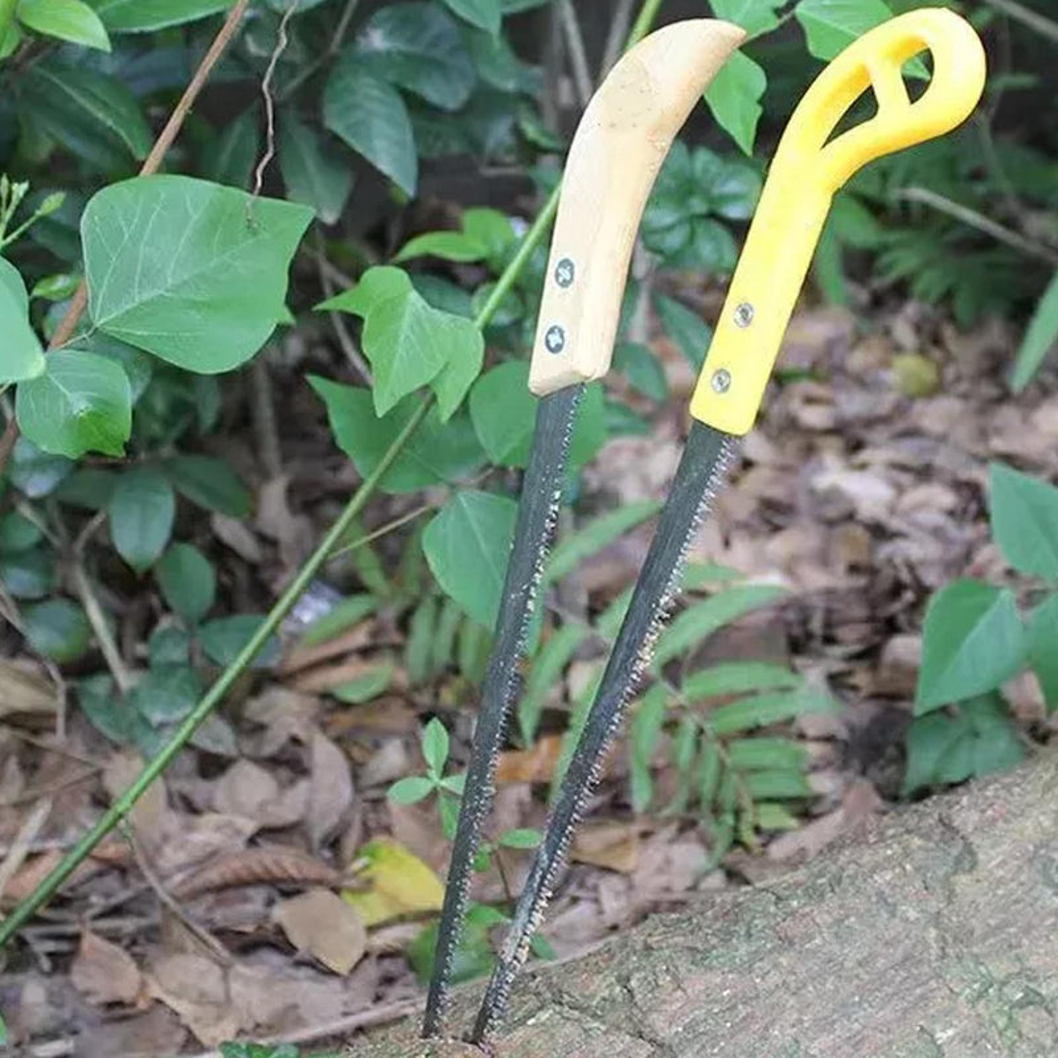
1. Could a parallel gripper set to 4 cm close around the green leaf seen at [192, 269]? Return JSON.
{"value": false}
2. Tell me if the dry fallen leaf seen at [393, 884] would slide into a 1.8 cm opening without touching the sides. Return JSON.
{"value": false}
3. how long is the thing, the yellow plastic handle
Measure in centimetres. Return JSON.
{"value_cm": 17.4}
